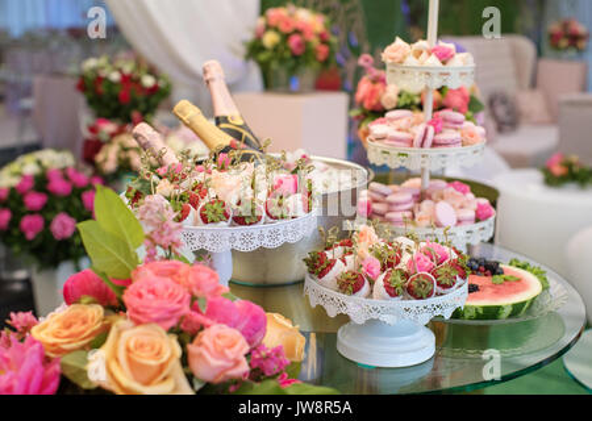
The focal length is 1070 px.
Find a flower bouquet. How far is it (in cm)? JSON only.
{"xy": [400, 99], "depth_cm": 204.9}
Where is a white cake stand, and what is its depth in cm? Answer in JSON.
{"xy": [384, 325], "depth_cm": 152.8}
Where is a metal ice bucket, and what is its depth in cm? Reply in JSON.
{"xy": [295, 253], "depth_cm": 172.8}
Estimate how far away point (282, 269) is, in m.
1.740
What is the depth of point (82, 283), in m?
1.289
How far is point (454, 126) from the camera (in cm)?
187.6
